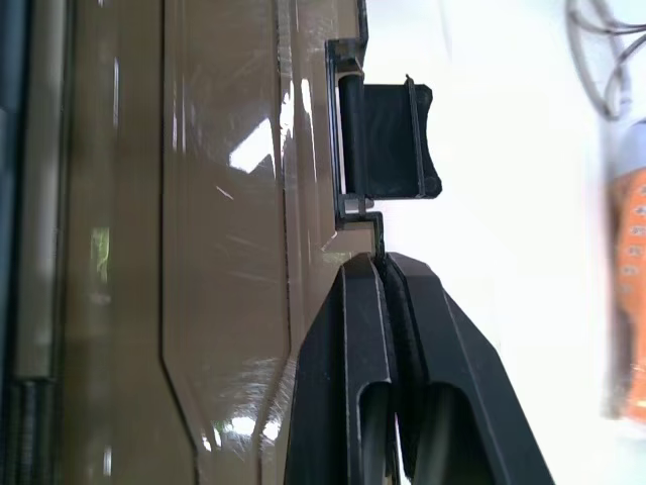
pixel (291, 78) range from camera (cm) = 13.1
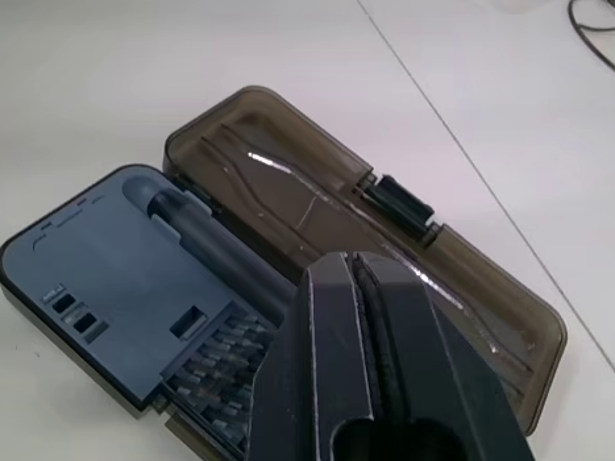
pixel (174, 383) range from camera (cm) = 17.9
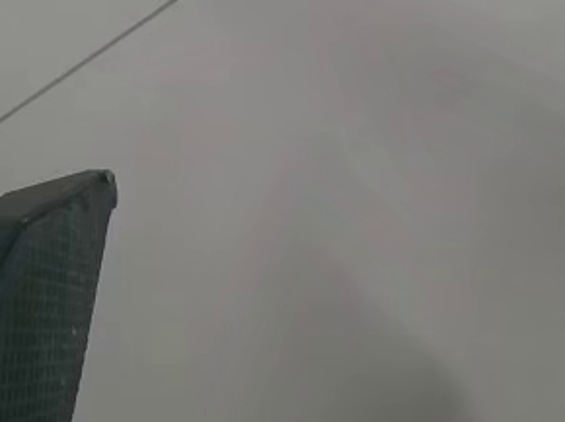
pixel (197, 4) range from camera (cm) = 21.2
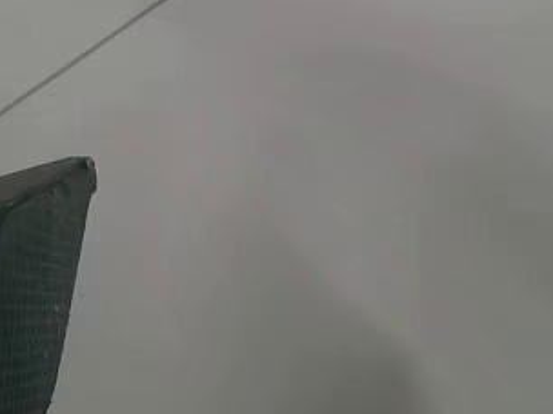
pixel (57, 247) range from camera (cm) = 8.8
